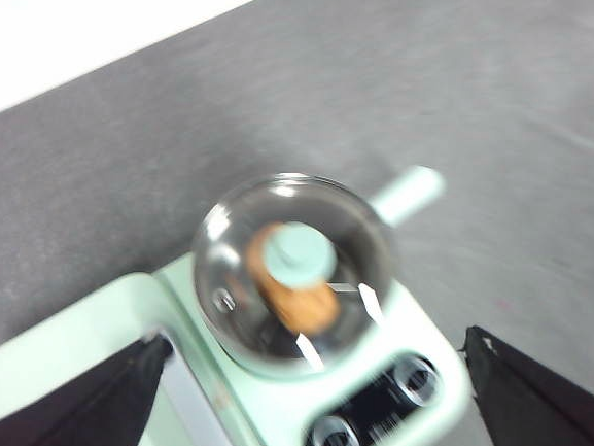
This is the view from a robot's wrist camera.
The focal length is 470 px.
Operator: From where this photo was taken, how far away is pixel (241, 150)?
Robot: 56.8 cm
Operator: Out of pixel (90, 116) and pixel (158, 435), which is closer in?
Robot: pixel (158, 435)
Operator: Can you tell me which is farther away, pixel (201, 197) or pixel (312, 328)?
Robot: pixel (201, 197)
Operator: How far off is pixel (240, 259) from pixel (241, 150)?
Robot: 23.6 cm
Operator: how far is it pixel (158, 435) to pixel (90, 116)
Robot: 39.6 cm
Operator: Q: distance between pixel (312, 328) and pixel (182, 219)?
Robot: 23.8 cm
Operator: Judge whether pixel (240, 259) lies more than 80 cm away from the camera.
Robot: no
